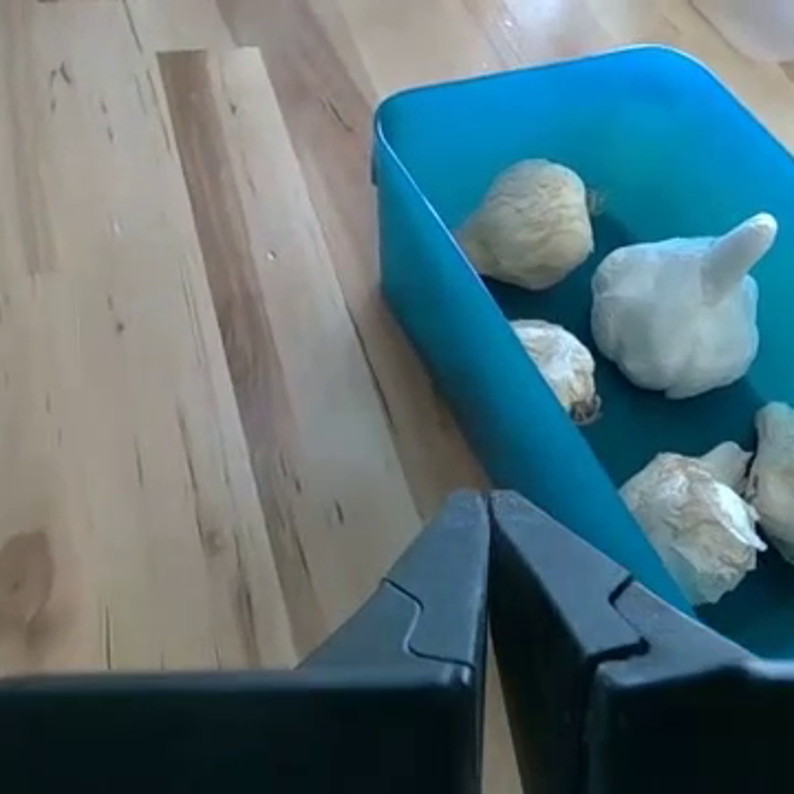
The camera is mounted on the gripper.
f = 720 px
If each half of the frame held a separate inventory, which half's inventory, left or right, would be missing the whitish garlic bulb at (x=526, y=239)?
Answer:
left
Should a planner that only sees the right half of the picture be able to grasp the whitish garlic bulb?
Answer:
yes
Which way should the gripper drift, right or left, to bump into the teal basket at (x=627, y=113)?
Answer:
right
